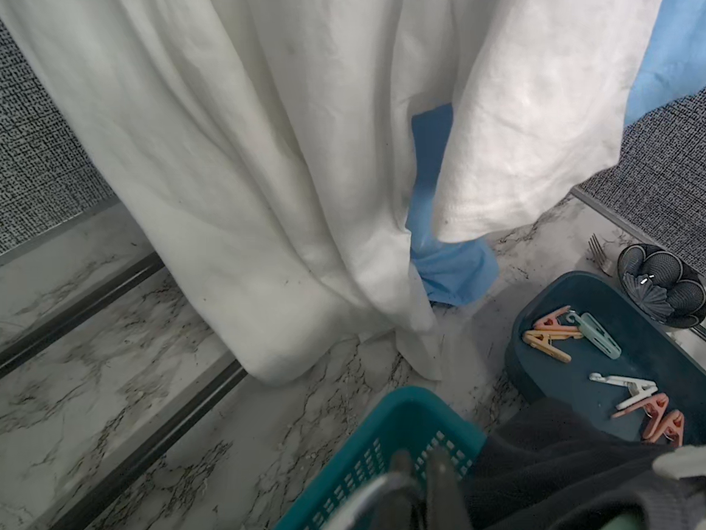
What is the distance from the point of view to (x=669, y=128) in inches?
20.32

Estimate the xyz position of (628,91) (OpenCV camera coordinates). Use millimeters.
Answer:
(145, -85, 191)

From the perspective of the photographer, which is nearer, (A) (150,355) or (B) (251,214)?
(B) (251,214)

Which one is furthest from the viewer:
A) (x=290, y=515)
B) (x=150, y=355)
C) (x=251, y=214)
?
(x=150, y=355)

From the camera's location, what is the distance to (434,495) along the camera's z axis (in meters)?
0.077

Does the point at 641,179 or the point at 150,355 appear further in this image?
the point at 641,179

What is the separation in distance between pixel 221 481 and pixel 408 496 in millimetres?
369

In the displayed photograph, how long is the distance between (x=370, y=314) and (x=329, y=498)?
0.171 meters

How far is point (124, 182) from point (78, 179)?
251 mm

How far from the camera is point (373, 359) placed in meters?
0.456

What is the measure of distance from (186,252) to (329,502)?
224 mm

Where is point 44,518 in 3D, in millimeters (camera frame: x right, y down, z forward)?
(-245, 189, 380)

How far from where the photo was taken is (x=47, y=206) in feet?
1.731

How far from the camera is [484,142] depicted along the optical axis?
0.169m

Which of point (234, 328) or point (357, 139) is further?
point (234, 328)

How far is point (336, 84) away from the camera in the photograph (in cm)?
22.9

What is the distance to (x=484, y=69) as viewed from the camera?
155 millimetres

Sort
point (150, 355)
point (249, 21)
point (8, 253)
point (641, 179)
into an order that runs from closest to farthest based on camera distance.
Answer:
point (249, 21) → point (150, 355) → point (8, 253) → point (641, 179)

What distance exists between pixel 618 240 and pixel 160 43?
601 millimetres

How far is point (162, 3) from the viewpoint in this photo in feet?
0.760

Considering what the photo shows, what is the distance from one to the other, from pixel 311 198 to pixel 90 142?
154 millimetres

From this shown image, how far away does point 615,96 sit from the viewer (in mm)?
181

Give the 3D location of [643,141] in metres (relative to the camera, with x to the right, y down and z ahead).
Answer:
(0.439, -0.174, 0.550)
